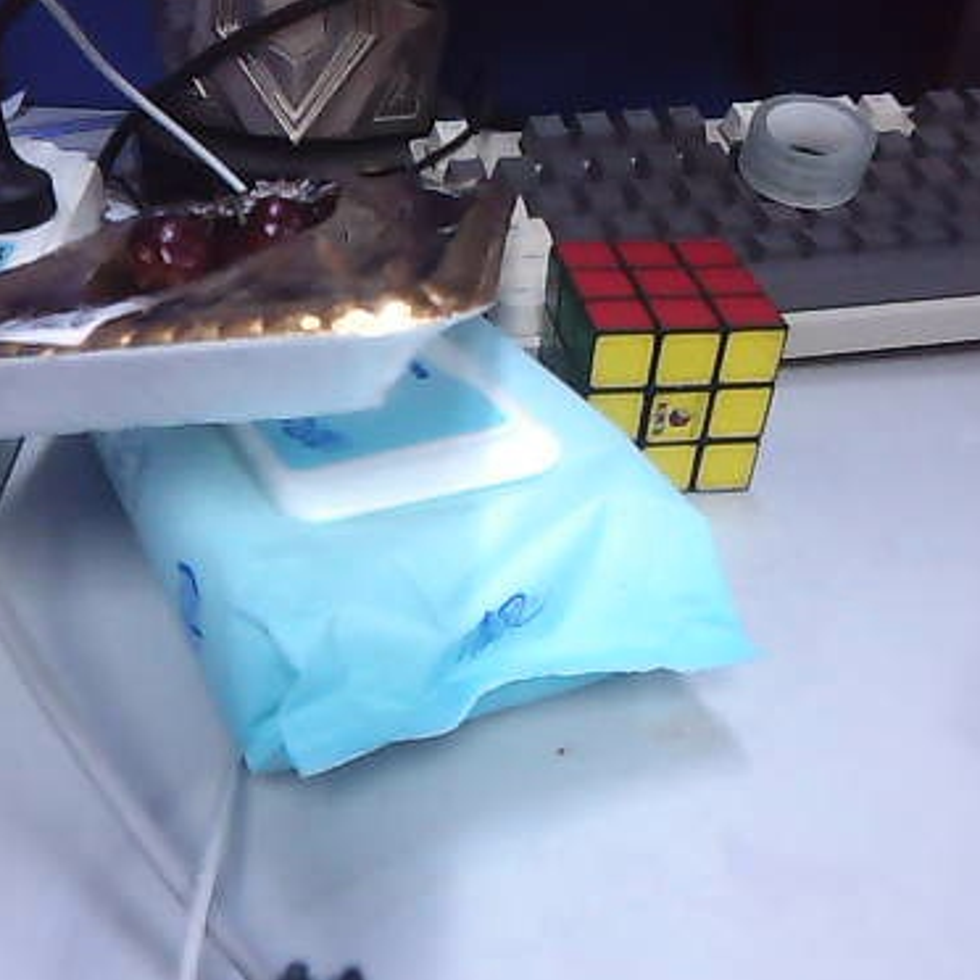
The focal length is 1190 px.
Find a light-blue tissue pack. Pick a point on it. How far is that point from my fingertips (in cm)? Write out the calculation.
Where the fingertips would meet: at (321, 977), depth ≈ 9.5 cm
Light-blue tissue pack: at (349, 638), depth ≈ 24.6 cm
Forward = object depth − fingertip depth = 24.6 − 9.5 = 15.1 cm
Right of the fingertips ≈ -0.9 cm
Down from the fingertips ≈ -0.9 cm
Distance = √(forward² + right² + down²) = √(15.1² + (-0.9)² + (-0.9)²) = 15.2 cm
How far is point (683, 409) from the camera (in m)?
0.34
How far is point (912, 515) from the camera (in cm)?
34.8
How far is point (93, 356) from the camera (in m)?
0.22
